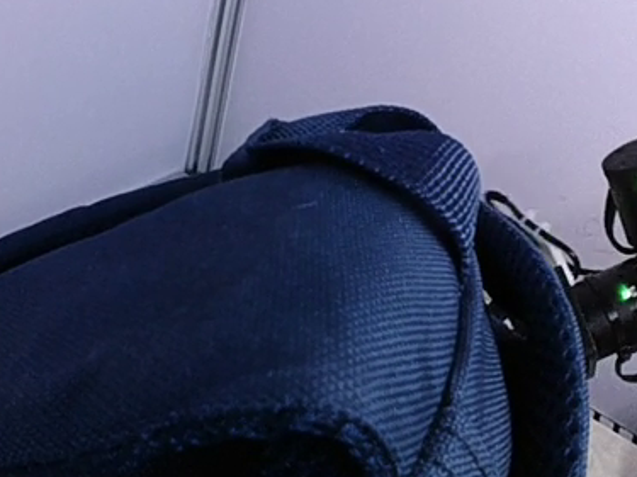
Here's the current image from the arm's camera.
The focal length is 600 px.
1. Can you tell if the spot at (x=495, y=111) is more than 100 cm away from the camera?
nope
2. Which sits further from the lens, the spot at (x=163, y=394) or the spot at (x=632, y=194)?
spot at (x=632, y=194)
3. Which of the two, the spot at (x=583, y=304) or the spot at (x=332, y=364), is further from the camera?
spot at (x=583, y=304)
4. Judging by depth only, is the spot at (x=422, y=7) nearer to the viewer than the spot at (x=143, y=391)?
nope
